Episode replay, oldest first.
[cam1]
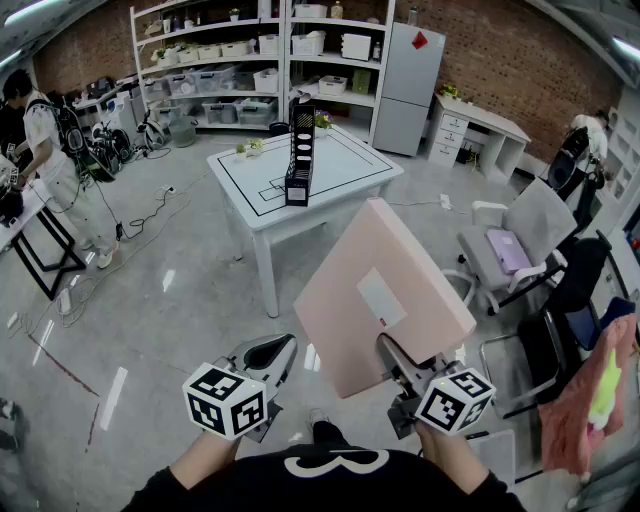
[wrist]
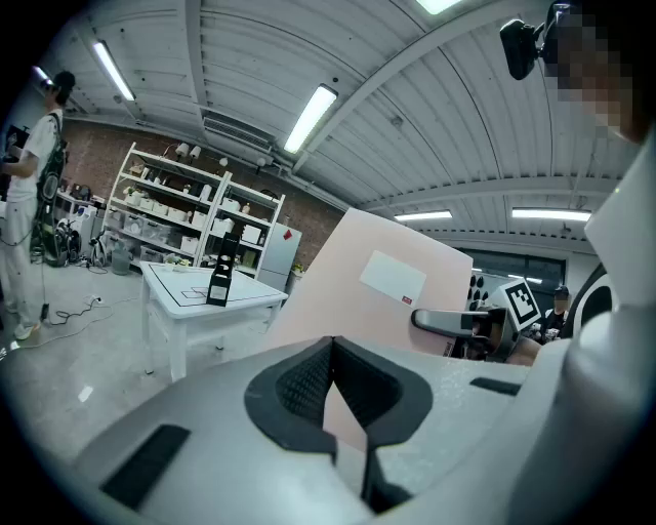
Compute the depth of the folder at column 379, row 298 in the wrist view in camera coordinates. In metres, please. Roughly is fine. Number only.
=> 0.2
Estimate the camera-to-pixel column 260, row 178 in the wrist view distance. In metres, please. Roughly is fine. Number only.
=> 2.9
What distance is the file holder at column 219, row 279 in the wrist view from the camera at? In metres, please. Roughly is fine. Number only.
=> 0.6
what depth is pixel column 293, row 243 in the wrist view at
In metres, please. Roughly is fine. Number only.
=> 2.8
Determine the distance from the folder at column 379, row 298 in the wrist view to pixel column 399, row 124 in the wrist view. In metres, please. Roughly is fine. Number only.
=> 2.2
